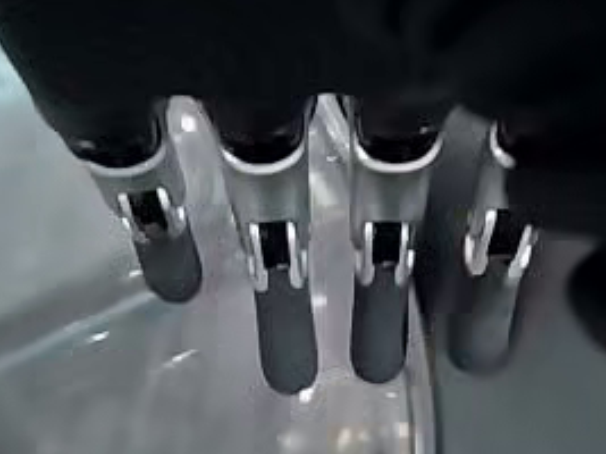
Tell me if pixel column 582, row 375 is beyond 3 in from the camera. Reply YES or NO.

YES

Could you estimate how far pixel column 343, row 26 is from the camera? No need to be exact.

~3 in

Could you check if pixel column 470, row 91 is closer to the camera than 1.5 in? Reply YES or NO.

NO

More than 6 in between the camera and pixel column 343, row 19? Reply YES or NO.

NO

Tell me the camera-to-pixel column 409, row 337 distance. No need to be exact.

~7 in

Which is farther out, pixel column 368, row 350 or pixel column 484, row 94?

pixel column 368, row 350

